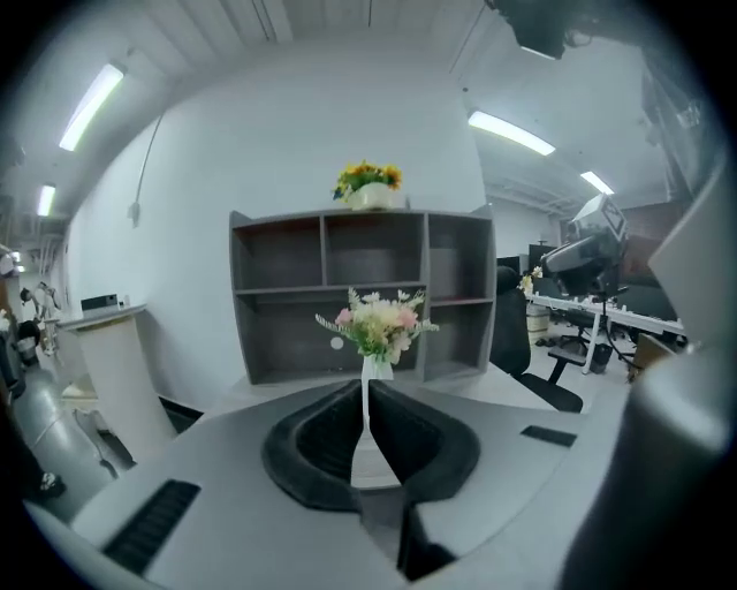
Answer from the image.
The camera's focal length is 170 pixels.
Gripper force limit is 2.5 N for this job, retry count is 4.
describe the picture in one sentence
A wide fisheye view from a gripper facing a grey shelf unit with flower arrangements in front of it and on top, in a white-walled office or lab.
Is the grey table seen at x=484, y=391 more remote from the camera than the black office chair seen at x=521, y=347? Write 1 for yes and 0 for no.
0
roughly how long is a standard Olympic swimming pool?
An Olympic swimming pool is 50 metres long.
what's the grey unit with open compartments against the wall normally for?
Storing or displaying things
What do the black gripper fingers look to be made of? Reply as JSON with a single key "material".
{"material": "rubber or soft plastic"}
I'd like to know the distance between the black office chair seen at x=521, y=347 and the grey table seen at x=484, y=391. In metres, please.
0.718
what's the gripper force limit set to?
2.5 N
